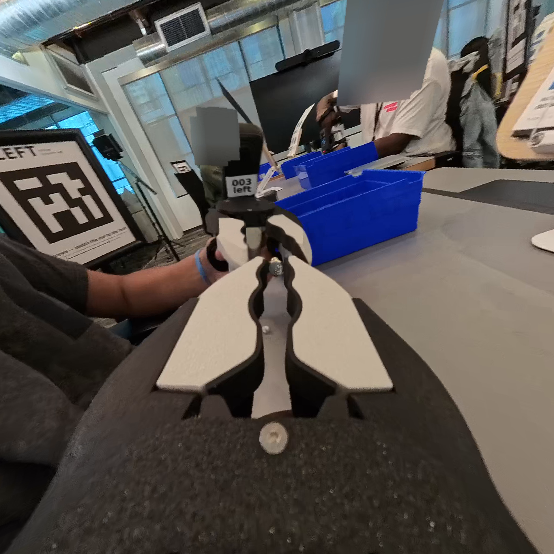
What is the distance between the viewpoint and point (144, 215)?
4615mm

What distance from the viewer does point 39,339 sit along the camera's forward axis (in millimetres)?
270

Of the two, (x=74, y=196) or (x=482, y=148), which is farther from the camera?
(x=482, y=148)

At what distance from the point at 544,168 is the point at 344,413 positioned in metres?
1.88

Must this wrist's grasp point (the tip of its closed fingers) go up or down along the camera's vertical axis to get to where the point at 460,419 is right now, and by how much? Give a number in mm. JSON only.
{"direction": "down", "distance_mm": 44}

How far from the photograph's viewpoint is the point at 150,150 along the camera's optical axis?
451.7cm

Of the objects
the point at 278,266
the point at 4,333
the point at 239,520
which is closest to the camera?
the point at 239,520

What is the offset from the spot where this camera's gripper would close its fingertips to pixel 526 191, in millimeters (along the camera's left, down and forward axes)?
(-472, -152, 296)

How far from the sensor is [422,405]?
0.06 meters

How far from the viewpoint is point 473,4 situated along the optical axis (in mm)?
3891

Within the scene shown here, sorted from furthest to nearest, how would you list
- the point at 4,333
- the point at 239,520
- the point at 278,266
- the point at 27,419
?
the point at 4,333, the point at 27,419, the point at 278,266, the point at 239,520

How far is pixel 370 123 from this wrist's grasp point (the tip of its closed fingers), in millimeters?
1368

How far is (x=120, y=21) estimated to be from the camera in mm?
3379

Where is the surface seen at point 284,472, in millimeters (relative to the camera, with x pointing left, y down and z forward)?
(-1, 37, 44)

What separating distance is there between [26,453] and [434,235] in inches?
22.48

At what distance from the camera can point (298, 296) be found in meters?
0.10

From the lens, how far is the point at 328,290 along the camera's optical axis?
99 mm

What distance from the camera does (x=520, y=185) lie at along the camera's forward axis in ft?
1.53

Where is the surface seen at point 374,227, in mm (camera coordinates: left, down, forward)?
(-176, -89, 421)

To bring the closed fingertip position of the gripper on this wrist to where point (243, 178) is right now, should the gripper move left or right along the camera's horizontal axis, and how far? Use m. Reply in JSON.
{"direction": "left", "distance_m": 0.041}

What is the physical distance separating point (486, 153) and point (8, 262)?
1615mm

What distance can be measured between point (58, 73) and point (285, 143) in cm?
315.7

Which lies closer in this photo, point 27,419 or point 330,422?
point 330,422

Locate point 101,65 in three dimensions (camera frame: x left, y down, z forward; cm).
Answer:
(282.1, -340.3, 374.7)

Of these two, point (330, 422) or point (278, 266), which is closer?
point (330, 422)

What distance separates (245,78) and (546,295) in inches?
212.77

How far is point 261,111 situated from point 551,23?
9.895ft
